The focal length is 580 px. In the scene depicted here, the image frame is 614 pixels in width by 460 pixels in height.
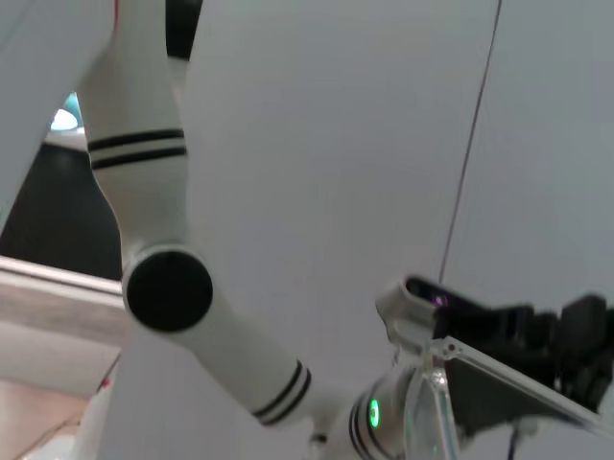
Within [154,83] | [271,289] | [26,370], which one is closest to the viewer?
[154,83]

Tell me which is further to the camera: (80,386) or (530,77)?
(80,386)

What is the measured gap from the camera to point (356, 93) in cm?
67.0

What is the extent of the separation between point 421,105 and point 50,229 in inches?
137.57

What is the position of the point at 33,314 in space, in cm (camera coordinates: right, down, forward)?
(-155.7, 46.4, 325.8)

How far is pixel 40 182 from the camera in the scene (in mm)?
3692

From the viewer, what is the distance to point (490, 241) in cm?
67.3

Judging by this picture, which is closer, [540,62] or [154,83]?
[154,83]

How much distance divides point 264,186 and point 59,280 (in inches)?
128.47

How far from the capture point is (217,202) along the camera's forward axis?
2.118 feet

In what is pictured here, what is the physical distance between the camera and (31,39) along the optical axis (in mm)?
246

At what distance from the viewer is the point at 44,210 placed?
3683mm

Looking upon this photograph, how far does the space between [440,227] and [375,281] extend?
0.098 m

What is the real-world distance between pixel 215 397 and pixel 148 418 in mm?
77

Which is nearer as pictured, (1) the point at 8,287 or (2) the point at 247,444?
(2) the point at 247,444

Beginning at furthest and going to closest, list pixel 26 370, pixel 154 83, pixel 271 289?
1. pixel 26 370
2. pixel 271 289
3. pixel 154 83

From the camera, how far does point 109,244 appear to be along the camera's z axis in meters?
3.712

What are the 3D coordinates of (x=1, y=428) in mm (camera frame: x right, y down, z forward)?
(-1366, 866, 2563)

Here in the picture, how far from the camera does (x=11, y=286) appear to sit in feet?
10.728

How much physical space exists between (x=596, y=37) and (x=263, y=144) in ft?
1.370

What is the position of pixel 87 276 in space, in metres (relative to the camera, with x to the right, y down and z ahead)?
(-1.393, 0.279, 3.613)

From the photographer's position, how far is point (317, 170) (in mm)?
658

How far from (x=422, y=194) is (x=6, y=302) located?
126.24 inches
